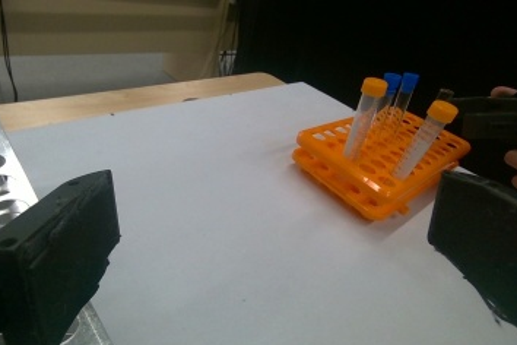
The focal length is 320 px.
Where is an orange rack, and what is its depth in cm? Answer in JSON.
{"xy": [361, 180], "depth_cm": 30.8}
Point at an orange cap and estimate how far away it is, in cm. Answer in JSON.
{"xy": [443, 111], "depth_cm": 26.5}
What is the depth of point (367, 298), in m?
0.26
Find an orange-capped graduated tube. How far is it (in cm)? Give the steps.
Pixel: (374, 84)
Endpoints: (350, 158), (377, 78)
Span in the image = sqrt((377 - 350)^2 + (158 - 78)^2) = 84 px
Physical span ≈ 8.1 cm
Distance from the camera = focal length * physical span / span in the image = 320 * 8.1 / 84 = 30.9 cm
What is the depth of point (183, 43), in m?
1.73
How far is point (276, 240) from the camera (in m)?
0.28
